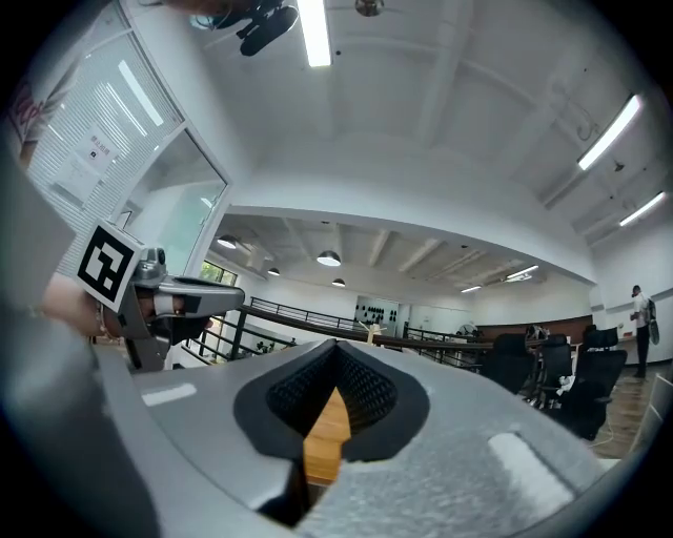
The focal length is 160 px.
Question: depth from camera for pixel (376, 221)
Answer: Looks like 1.680 m.

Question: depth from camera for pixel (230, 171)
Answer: Looks like 1.665 m.

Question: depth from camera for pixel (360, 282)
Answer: Looks like 7.032 m.

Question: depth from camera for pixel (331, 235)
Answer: Looks like 5.250 m.

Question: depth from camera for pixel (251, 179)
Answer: Looks like 2.016 m.

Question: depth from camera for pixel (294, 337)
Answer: Looks like 6.507 m.

